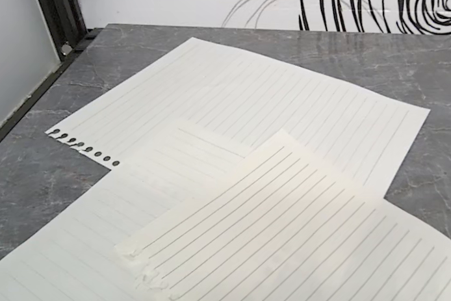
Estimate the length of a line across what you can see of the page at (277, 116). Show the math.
Real size ≈ 26.3 cm
Edges: (100, 96), (417, 132)
Size in the image = √((417 - 100)² + (132 - 96)²) = 319 px
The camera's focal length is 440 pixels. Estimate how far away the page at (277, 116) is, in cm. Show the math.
Depth = focal length · real size / size in the image = 440 · 26.3 / 319 = 36.3 cm
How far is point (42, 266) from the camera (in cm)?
25.1
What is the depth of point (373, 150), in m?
0.314
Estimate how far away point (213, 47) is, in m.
0.438
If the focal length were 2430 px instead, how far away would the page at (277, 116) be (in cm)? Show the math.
Depth = focal length · real size / size in the image = 2430 · 26.3 / 319 = 200.3 cm
